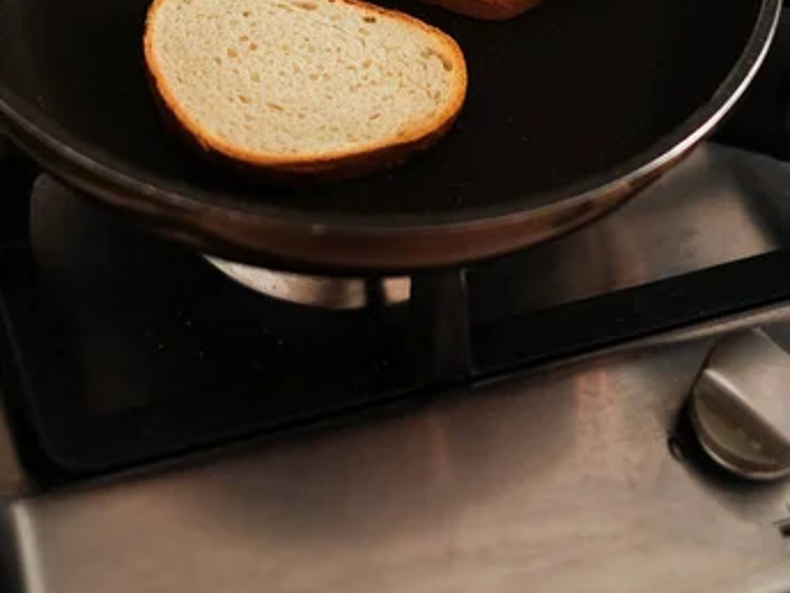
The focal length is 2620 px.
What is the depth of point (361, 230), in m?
0.696
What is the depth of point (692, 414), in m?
0.753
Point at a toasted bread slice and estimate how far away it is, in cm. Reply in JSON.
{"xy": [297, 72], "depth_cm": 82.3}
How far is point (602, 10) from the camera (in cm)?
86.4
